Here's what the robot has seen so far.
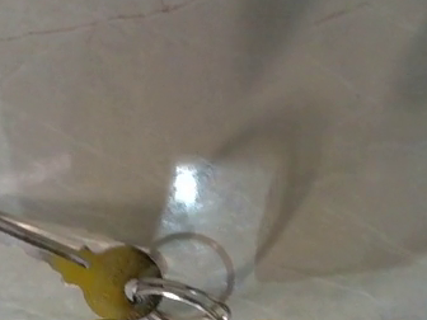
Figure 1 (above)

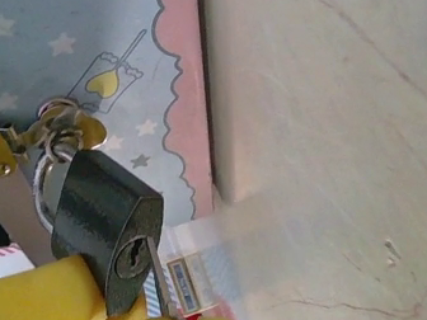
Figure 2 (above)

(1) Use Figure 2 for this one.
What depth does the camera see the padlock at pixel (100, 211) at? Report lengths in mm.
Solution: The padlock at pixel (100, 211) sits about 115 millimeters away.
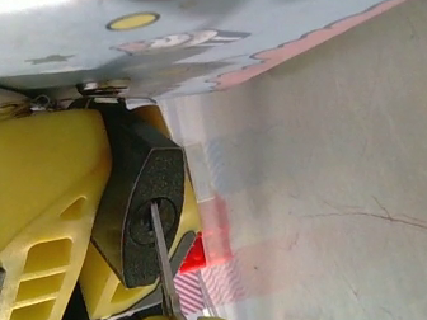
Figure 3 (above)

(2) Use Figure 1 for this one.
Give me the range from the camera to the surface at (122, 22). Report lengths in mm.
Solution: It's 78 millimeters away.
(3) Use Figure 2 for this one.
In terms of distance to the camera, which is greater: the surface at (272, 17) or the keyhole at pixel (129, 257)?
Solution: The keyhole at pixel (129, 257), by depth.
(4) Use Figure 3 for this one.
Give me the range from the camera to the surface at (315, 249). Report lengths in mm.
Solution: Close to 169 millimeters.
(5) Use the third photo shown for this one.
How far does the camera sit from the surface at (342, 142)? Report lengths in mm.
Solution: Around 128 millimeters.
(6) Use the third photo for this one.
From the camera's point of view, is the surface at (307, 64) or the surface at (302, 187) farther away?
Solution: It would be the surface at (302, 187).
